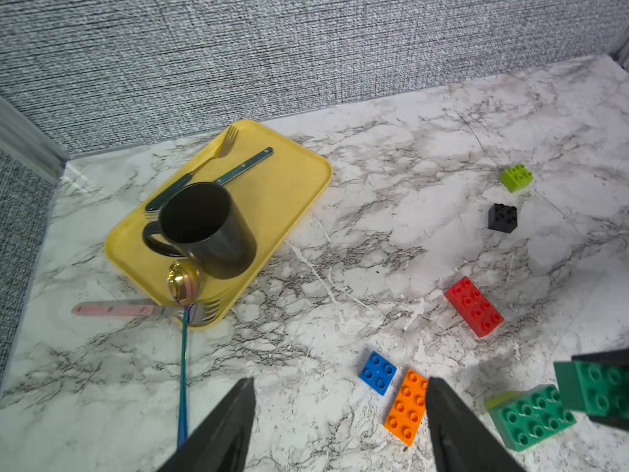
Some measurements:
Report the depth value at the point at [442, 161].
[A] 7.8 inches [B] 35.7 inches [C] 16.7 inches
C
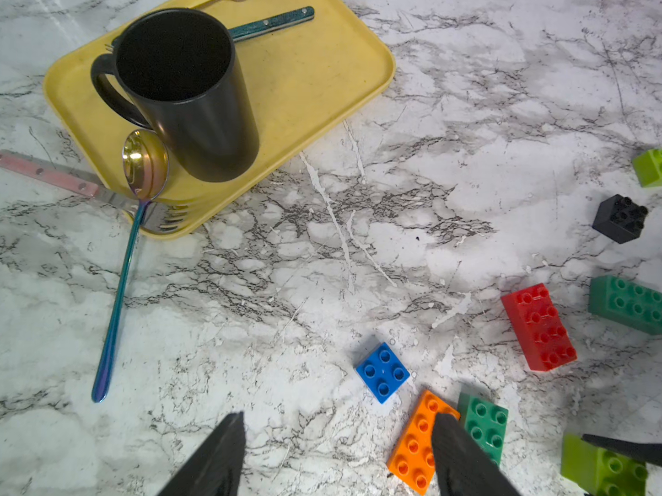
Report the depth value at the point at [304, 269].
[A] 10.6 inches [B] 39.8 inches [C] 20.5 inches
A
